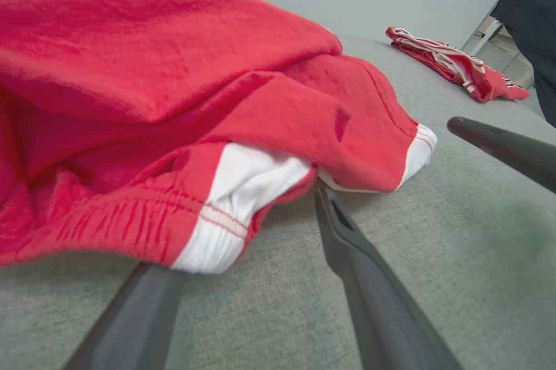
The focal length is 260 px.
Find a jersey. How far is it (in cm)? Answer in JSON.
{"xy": [453, 63], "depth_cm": 35.3}
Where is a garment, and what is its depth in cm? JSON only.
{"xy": [125, 106], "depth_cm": 8.6}
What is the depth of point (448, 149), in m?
0.221
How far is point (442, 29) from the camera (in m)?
0.852
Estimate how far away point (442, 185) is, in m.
0.188
